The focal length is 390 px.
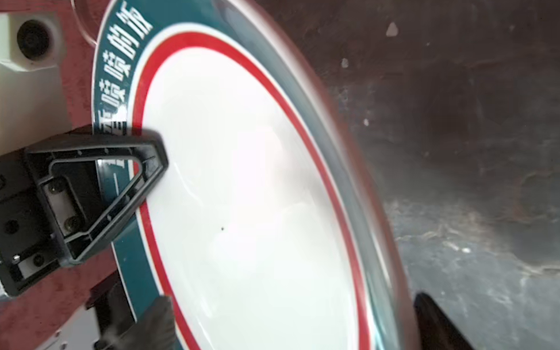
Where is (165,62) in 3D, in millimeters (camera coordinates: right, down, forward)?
(-49, -45, 161)

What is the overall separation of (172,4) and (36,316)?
28.61 inches

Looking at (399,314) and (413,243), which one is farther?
(413,243)

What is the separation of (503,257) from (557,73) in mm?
92

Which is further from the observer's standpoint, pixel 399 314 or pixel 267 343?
pixel 267 343

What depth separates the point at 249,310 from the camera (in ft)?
0.584

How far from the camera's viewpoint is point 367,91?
26.0 centimetres

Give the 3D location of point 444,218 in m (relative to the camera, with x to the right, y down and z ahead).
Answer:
(0.096, 0.022, 0.233)

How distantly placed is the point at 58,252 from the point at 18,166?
50 millimetres

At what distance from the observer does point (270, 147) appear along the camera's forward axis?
0.448 feet

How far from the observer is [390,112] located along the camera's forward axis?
249mm

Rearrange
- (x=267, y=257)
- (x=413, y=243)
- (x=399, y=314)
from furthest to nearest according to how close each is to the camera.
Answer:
(x=413, y=243), (x=267, y=257), (x=399, y=314)

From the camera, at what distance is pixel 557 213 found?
0.182 meters

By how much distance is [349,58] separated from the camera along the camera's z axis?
26.8cm

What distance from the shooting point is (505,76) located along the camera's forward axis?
184mm

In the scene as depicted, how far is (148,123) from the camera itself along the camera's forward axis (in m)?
0.197

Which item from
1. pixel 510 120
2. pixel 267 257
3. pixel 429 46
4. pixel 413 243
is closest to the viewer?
pixel 267 257

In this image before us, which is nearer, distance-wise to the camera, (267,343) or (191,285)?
(267,343)

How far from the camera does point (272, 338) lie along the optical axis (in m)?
0.170

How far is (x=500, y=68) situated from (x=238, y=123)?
0.440 ft

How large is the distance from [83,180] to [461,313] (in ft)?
0.743

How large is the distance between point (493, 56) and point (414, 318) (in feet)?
0.508

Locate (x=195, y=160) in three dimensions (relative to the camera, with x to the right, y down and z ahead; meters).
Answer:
(-0.039, -0.007, 0.180)
